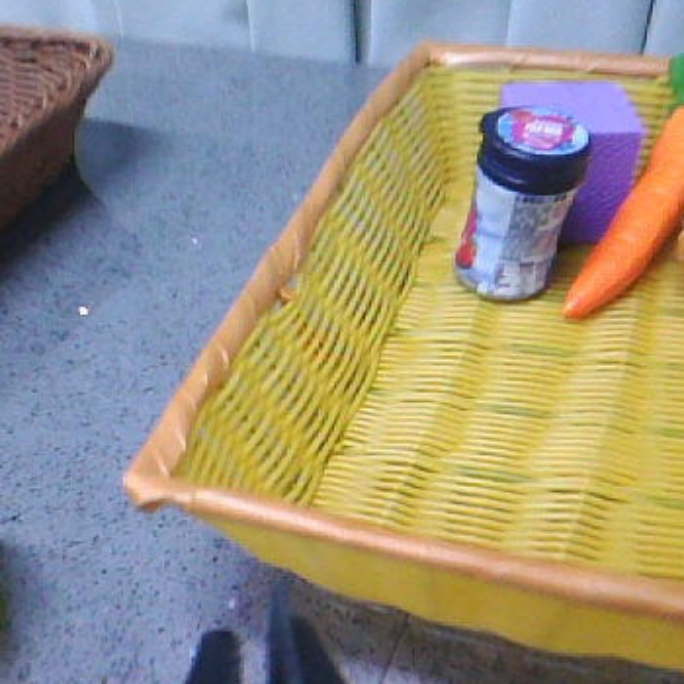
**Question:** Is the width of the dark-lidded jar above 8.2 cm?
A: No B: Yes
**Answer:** A

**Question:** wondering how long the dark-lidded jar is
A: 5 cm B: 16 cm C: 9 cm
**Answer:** C

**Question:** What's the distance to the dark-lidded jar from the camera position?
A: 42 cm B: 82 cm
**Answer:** A

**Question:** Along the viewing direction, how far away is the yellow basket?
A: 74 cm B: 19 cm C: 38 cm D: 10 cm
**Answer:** C

